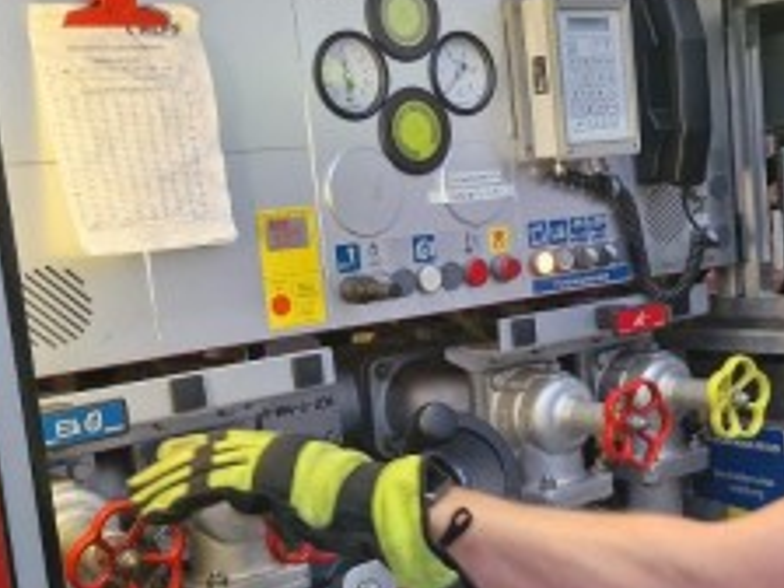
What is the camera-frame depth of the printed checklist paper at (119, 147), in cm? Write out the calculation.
Edge pixels: (69, 4), (108, 258)
Real size parallel to the image plane ≈ 31.6 cm
Size in the image = √((108 − 69)² + (258 − 4)²) = 257 px
Focal length ≈ 1520 px
Depth = focal length × real size / size in the image = 1520 × 31.6 / 257 = 186.9 cm
